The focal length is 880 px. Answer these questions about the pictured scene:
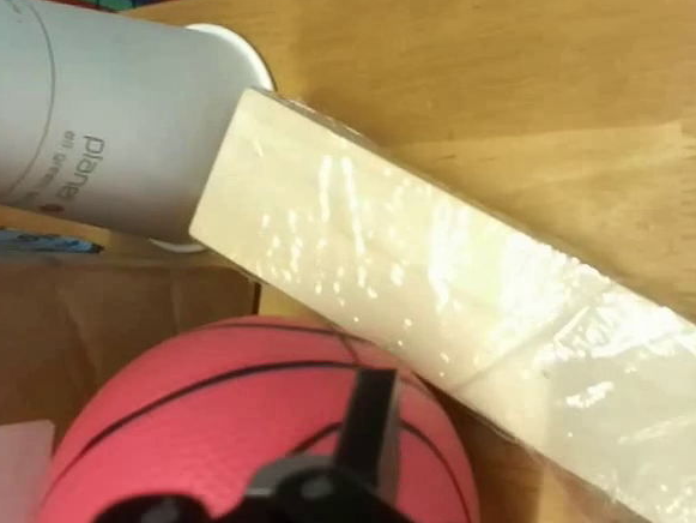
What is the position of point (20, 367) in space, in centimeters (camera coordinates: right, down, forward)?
(-8.9, 3.0, 25.8)

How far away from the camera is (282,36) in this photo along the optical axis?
0.334 meters

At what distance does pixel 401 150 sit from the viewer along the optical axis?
0.980ft

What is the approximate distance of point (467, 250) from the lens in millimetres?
248

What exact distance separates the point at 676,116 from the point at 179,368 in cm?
15.1

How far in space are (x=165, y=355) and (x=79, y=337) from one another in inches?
2.15

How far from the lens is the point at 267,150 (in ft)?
0.932

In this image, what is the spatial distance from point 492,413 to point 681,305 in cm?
6.1

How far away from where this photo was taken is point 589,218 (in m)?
0.255

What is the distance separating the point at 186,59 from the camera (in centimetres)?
31.6

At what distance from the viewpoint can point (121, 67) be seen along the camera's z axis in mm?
292

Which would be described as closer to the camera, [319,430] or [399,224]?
[319,430]

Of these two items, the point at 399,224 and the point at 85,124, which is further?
the point at 85,124

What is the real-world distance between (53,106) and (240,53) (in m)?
0.086

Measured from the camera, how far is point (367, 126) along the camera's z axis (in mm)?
308

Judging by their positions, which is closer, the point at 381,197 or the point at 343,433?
the point at 343,433

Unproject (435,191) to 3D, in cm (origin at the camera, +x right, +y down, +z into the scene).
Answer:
(2.6, -2.0, 25.4)

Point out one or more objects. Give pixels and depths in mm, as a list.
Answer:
- block (527, 310): 238 mm
